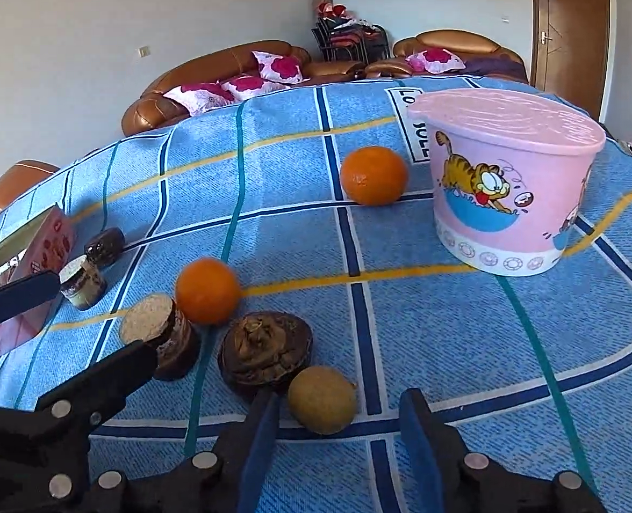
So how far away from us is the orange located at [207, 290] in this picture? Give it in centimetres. It's 15.3 cm away.
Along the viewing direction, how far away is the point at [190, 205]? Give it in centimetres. The camera is 27.4 cm from the point at [190, 205].
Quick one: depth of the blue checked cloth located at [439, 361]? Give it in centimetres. Estimated at 12.8 cm.
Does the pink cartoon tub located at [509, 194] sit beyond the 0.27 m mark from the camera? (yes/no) No
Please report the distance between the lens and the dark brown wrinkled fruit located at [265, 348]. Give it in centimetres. Around 12.4 cm.
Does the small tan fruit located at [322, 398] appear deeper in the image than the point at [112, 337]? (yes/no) No
